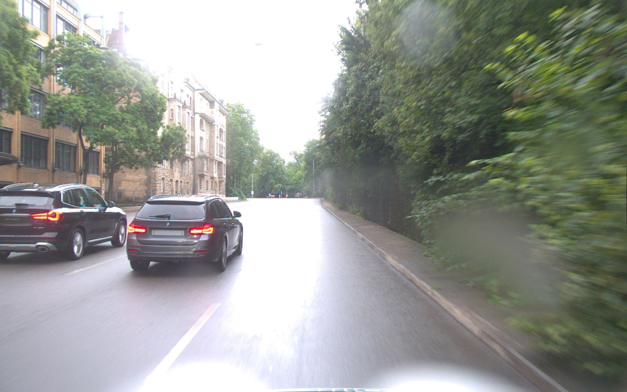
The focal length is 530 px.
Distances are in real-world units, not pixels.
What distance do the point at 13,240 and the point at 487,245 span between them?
29.0ft

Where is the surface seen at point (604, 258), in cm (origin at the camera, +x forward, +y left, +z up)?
(329, -179, -39)

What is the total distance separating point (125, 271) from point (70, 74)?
136ft

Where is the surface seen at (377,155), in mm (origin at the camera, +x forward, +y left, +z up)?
(23494, -2598, 1581)

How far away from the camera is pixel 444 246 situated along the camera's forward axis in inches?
395

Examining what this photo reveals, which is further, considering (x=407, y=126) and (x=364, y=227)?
(x=364, y=227)

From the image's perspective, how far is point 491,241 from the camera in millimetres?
7632

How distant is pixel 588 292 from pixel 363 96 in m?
16.9

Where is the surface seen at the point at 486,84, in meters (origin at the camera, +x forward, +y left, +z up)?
(8.75, -2.79, 1.72)

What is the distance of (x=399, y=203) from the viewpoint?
1814cm

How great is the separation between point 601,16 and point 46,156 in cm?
5454

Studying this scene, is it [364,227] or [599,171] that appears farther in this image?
[364,227]

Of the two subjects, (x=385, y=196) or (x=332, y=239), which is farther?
(x=385, y=196)

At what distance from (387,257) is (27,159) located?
44.5 m

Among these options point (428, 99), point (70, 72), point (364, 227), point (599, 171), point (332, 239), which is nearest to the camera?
point (599, 171)

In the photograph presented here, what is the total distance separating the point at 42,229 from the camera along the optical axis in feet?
34.5

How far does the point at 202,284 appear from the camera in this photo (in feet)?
29.0

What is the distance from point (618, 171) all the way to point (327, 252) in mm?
10768

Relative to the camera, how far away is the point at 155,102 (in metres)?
48.9

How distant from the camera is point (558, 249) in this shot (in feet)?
13.9

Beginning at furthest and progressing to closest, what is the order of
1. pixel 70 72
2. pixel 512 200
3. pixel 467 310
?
pixel 70 72 → pixel 512 200 → pixel 467 310

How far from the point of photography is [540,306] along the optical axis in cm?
453

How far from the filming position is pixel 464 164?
10.9m
